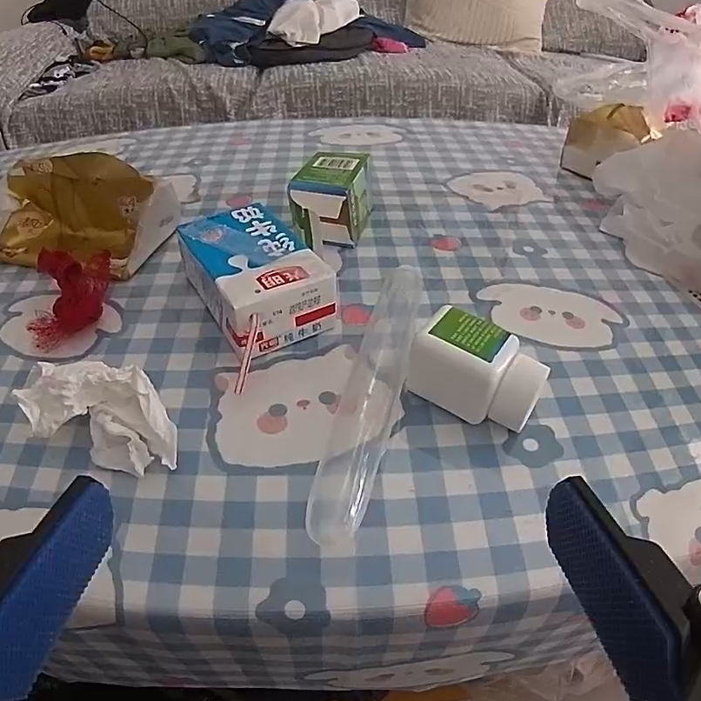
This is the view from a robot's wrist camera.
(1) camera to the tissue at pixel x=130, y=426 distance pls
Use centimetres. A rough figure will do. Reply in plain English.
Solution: 25 centimeters, roughly.
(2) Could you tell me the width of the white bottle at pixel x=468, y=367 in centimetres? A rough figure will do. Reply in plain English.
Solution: It measures about 7 centimeters.
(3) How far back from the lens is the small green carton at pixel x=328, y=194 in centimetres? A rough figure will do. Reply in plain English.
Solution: Estimated at 38 centimeters.
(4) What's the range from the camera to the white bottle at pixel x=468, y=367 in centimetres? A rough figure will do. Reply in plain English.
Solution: The white bottle at pixel x=468, y=367 sits about 25 centimeters away.
